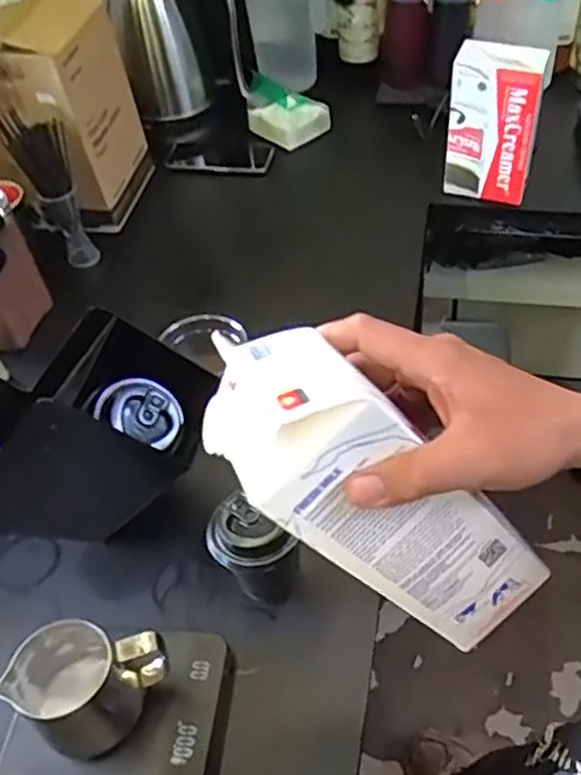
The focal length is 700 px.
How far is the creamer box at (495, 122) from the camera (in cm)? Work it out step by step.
Edges: (502, 43), (479, 200)
Actual span ≈ 22.5 cm
Apparent span = √((502 − 479)² + (200 − 43)²) = 159 px
Depth = focal length × actual span / apparent span = 700 × 22.5 / 159 = 99.1 cm
